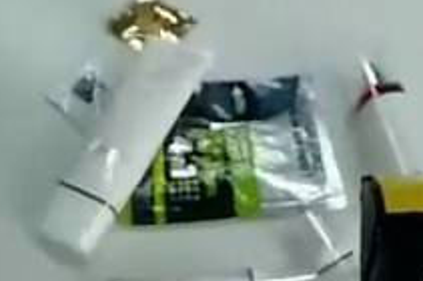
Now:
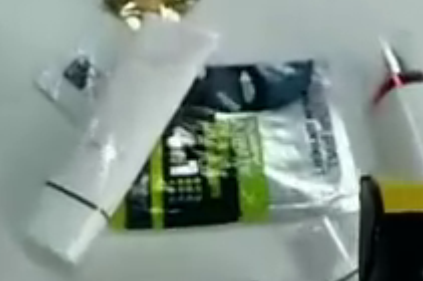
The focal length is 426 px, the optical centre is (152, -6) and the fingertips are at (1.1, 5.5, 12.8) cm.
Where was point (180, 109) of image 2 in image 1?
[179, 119]
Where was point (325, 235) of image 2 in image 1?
[312, 229]
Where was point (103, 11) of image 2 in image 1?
[107, 33]
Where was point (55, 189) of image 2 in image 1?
[68, 189]
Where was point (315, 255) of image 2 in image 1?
[304, 247]
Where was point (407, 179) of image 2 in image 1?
[405, 180]
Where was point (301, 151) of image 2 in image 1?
[289, 156]
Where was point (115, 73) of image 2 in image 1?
[120, 88]
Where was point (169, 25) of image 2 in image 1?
[168, 46]
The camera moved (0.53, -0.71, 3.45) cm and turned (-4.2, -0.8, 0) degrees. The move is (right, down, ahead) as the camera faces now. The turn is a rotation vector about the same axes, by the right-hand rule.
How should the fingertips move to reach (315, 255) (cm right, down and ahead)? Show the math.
Same point in image 1: (304, 247)
Lens distortion: too large to triangulate
Estimated depth ≈ 20.2 cm
Right of the camera ≈ 9.6 cm
Down from the camera ≈ 15.3 cm
From the fingertips = (right, down, depth) - fingertips = (9.6, 15.3, 20.2) - (1.1, 5.5, 12.8) = (8.5, 9.8, 7.4) cm
If I closed now, would that point be between the fingertips? no
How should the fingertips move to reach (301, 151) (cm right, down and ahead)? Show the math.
Same point in image 1: (289, 156)
Lens distortion: noticeable, but triangulation still works here
Without the rotation = (289, 156) rotated by (4.2, 0.8, 0) degrees = (292, 122)
Shift in y = 122 - 151 = -29 px
Pixels from centre = 122 - (-6) = 128 px
Depth = (focal length · move down - pixels from centre · move ahead) / shift = (426 · (-0.71) - 128 · 3.45) / (-29) = (-302.46 - 441.6) / (-29) = -744.06 / (-29) = 25.7 cm
Right of the camera ≈ 9.9 cm
Down from the camera ≈ 10.4 cm
From the fingertips = (right, down, depth) - fingertips = (9.9, 10.4, 25.7) - (1.1, 5.5, 12.8) = (8.8, 4.9, 12.9) cm
If I closed now, would that point be between the fingertips? no
